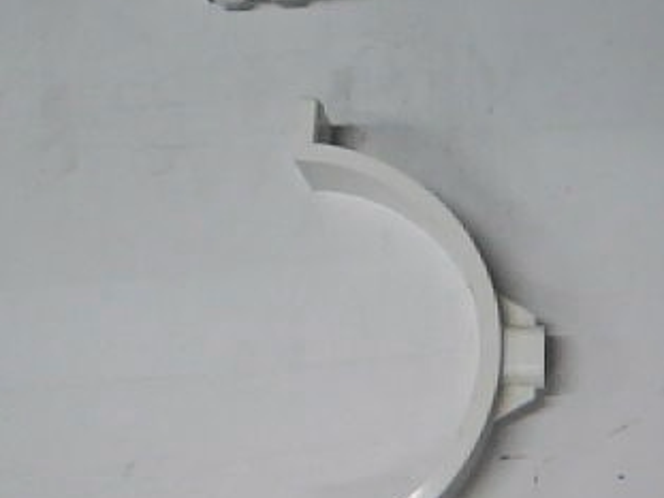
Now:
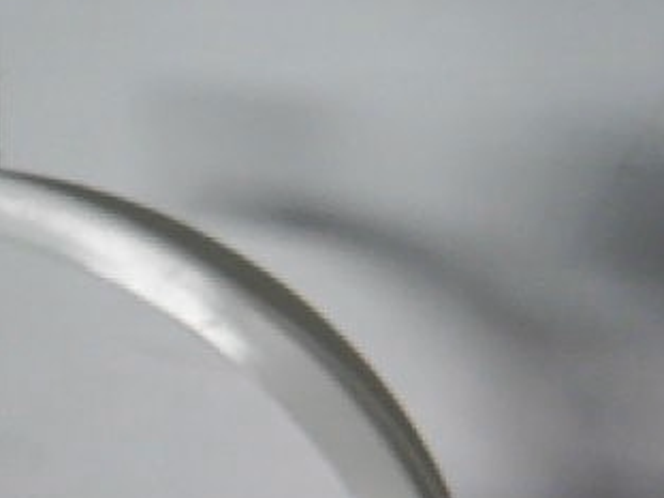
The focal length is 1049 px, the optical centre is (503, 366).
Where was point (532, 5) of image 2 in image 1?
out of view
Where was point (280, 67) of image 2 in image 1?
out of view
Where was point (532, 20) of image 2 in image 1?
out of view
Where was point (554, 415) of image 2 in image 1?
out of view
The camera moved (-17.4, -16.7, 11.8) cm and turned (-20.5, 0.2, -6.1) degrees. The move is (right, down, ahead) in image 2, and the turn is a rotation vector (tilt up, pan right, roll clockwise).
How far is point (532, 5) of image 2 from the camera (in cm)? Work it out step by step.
Same point in image 1: out of view, so can't triangulate
Depth ≈ 16.4 cm
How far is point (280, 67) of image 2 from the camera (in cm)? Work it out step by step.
Same point in image 1: out of view, so can't triangulate
Depth ≈ 16.7 cm
